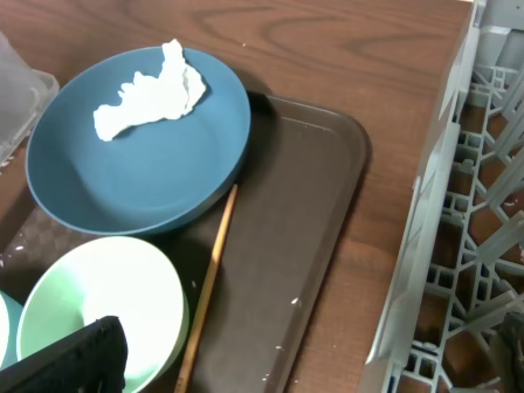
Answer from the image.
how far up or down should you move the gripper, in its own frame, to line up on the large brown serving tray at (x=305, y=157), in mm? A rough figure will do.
Down by 36 mm

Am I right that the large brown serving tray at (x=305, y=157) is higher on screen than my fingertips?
Yes

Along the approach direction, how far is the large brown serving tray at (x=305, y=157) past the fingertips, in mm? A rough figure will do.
282 mm

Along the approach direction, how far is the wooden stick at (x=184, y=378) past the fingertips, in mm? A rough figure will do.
135 mm

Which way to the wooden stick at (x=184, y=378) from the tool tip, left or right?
Left

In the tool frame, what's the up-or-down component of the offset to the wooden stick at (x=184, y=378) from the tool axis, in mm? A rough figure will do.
Down by 165 mm

